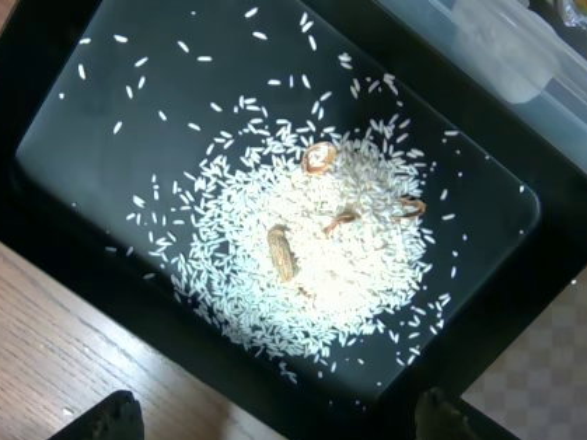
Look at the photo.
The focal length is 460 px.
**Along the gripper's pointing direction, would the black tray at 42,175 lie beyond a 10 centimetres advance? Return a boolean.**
True

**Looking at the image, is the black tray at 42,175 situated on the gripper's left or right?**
Left.

